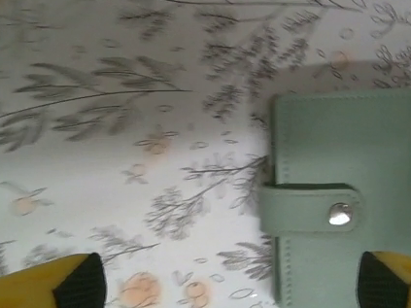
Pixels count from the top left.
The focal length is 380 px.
Depth reading at the card holder at (x=347, y=209)?
1. 88 mm
2. 161 mm
=> 2.
What's the camera depth reading for the surface at (x=4, y=190)?
1. 170 mm
2. 650 mm
3. 333 mm
=> 1.
So how far away from us is the surface at (x=20, y=60) in this picture?
1. 84 mm
2. 164 mm
=> 2.
Compute the norm of the vector from the surface at (x=20, y=60) to the card holder at (x=347, y=209).
1. 154 mm
2. 48 mm
3. 27 mm
4. 86 mm
=> 1.
From where this photo was taken, how far away is the surface at (x=297, y=83)?
1. 178 mm
2. 52 mm
3. 96 mm
=> 1.
How far do you reckon the surface at (x=259, y=233) is from the surface at (x=297, y=83)?
1. 75 mm
2. 42 mm
=> 1.
